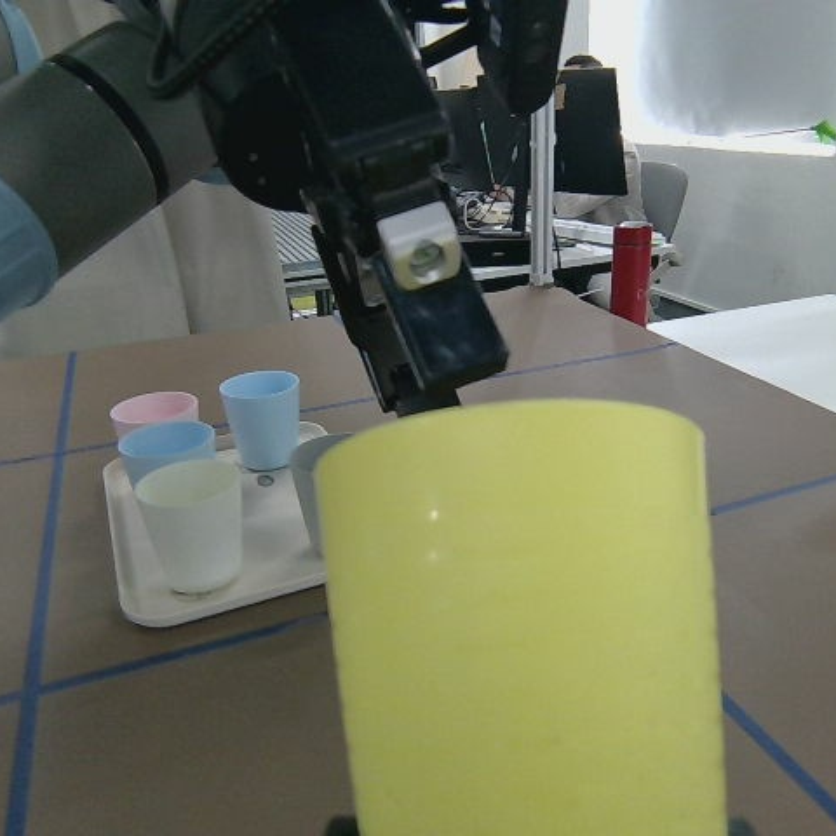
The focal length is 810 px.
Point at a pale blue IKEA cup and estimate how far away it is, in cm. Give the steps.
Location: (260, 399)
Opposite edges: (259, 371), (259, 469)
Size in pixels = 469 - 371 = 98 px
Actual size: about 10.2 cm
Distance from the camera = focal length * actual size / size in pixels = 810 * 10.2 / 98 = 84.3 cm
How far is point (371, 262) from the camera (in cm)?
26.7
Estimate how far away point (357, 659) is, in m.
0.12
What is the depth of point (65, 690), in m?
0.52
